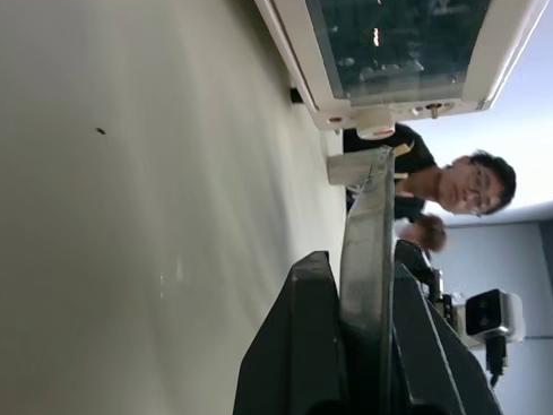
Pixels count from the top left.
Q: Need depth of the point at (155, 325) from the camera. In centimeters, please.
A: 15.2
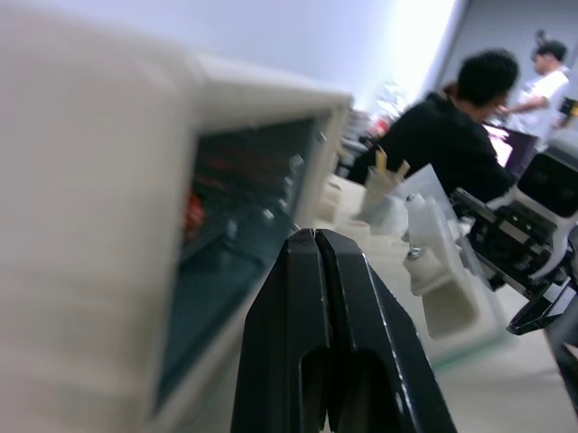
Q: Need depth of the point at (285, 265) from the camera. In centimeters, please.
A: 7.7
